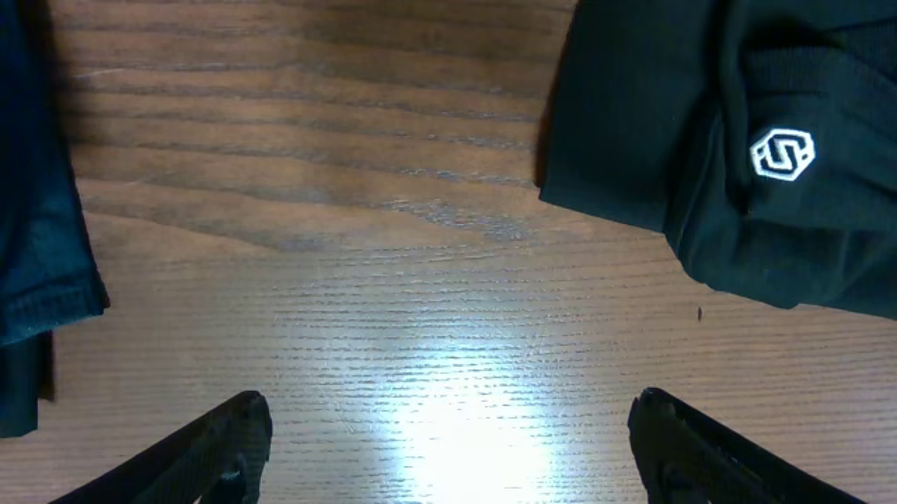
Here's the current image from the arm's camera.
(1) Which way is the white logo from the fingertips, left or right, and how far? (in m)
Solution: 0.110 meters right.
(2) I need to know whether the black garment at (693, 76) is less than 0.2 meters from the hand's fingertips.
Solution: Yes.
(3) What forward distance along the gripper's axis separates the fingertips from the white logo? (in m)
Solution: 0.078 meters.
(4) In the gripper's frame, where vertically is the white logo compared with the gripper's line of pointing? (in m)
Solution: 0.037 meters up.
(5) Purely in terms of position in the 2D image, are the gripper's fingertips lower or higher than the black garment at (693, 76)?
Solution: Lower.
